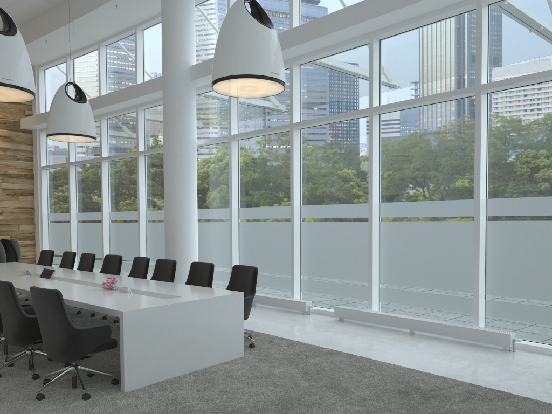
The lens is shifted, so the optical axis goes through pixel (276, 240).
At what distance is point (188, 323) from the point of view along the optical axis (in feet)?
15.7

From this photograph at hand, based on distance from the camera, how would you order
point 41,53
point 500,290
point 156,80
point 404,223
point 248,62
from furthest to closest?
1. point 41,53
2. point 156,80
3. point 404,223
4. point 500,290
5. point 248,62

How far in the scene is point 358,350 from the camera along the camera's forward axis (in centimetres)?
565

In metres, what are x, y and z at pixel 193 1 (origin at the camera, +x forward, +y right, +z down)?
(9.43, -1.62, -4.70)

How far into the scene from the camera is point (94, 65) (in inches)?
498

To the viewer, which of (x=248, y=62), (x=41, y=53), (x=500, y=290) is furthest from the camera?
(x=41, y=53)

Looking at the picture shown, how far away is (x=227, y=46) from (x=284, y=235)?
395 centimetres

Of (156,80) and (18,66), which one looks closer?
(18,66)

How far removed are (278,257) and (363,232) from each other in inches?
74.8

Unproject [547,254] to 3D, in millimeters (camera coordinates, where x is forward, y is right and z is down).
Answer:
(5545, 3149, 163)

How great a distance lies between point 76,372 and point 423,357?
11.8ft

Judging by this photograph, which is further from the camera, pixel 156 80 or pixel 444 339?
pixel 156 80

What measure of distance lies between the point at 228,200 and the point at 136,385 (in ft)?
18.5

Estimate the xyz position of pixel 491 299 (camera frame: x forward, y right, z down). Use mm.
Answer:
(6040, 2721, 756)

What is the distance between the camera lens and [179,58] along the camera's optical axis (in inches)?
363

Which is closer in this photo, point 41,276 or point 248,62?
point 248,62

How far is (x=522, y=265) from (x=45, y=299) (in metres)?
5.21

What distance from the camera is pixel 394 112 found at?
6955 millimetres

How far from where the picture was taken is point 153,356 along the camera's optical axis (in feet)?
14.7

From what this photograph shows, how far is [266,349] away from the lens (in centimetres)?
569

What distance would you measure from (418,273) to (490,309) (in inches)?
42.8

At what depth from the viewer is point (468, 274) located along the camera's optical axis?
6239mm

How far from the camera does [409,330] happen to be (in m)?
6.69
